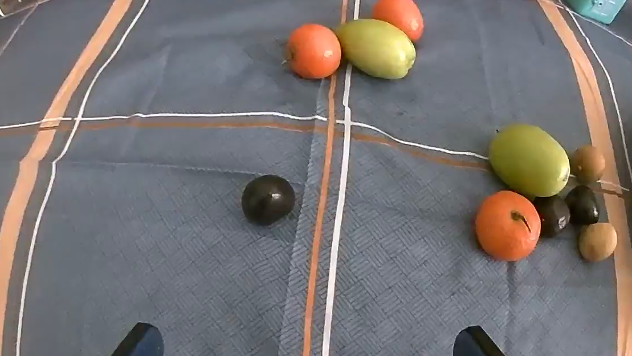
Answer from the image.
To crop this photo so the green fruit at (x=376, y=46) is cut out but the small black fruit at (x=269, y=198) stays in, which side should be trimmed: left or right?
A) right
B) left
A
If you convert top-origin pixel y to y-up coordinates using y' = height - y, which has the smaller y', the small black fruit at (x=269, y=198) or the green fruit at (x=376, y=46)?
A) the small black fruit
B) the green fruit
A
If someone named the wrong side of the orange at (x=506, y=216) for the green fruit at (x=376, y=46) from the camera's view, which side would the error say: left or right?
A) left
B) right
B
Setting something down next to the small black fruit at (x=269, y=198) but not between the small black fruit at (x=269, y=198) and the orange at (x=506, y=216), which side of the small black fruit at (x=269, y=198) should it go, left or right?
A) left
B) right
A
